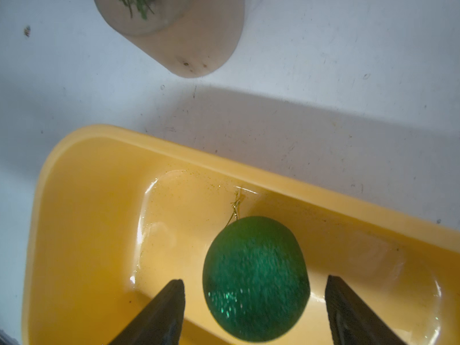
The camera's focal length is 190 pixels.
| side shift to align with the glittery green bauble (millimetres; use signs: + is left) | 6 |
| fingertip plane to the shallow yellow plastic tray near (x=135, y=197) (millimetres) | 70 |
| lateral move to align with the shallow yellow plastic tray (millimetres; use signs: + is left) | 87 |
